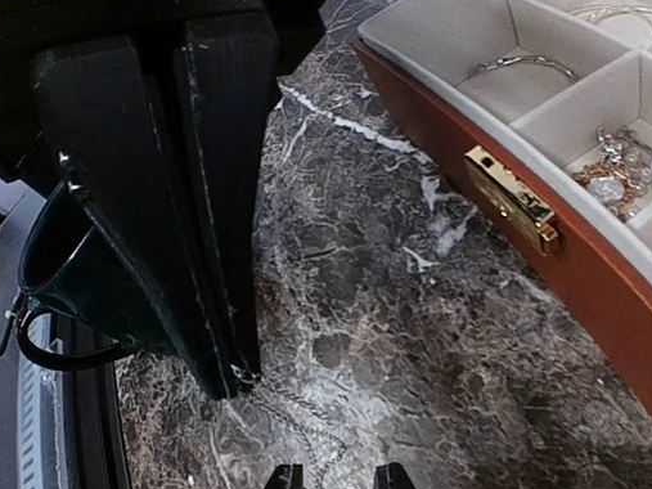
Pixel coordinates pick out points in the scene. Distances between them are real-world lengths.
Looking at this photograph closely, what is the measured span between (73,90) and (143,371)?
19.6 cm

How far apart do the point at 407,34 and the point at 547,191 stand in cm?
12.2

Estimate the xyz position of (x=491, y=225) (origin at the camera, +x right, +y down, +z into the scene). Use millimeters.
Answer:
(66, -8, 168)

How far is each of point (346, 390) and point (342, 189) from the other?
4.02 inches

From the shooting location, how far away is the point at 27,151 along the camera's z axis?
0.347 m

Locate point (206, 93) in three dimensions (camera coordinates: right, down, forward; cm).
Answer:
(-2.2, -2.8, 7.6)

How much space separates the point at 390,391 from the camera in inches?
5.99

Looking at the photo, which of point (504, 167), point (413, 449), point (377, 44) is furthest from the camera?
point (377, 44)

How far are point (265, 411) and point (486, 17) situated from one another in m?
0.212

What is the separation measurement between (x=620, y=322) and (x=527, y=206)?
0.126ft

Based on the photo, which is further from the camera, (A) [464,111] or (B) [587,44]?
(B) [587,44]

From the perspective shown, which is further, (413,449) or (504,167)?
(413,449)

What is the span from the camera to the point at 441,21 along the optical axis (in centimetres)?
18.6

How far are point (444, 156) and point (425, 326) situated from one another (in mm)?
68

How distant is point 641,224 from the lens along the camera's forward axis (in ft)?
0.328

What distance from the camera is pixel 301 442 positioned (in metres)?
0.157

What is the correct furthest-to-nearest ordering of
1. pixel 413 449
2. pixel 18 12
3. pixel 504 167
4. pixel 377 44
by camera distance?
1. pixel 377 44
2. pixel 413 449
3. pixel 504 167
4. pixel 18 12

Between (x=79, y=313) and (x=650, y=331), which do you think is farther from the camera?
(x=79, y=313)

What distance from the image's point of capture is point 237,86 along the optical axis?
80 mm

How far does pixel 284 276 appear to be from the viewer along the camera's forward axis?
0.685ft

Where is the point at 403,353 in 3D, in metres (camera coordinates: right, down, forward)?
(0.029, 0.040, 0.158)

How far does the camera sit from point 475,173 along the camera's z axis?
0.121 meters

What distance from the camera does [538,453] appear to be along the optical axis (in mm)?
115
